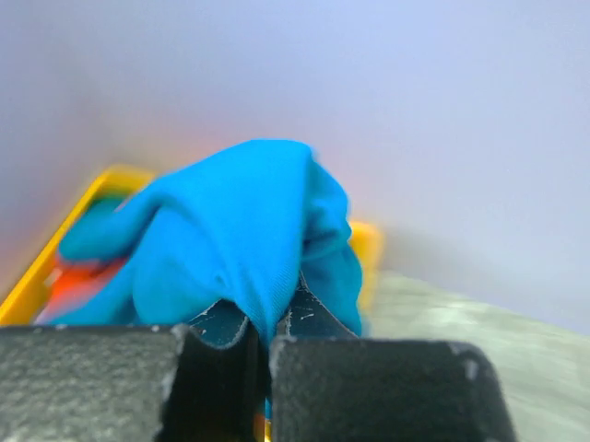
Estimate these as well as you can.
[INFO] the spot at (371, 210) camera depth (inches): 15
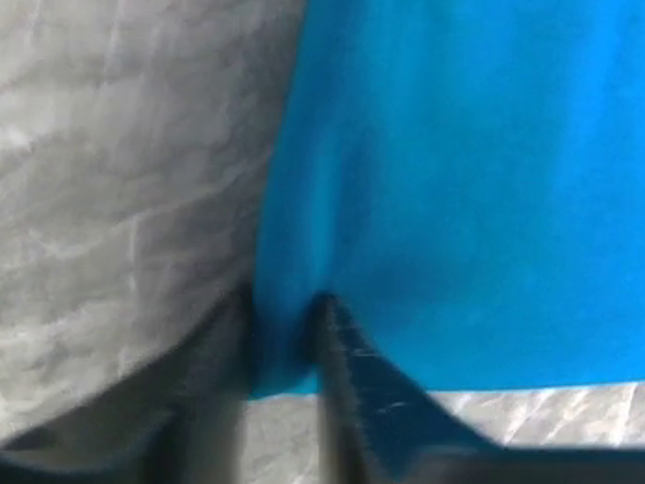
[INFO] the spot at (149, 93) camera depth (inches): 5
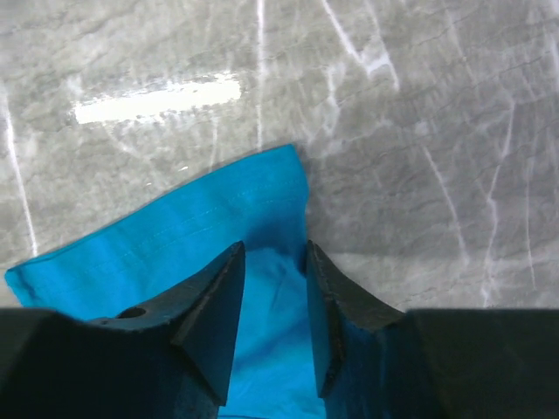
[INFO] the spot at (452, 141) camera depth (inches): 5
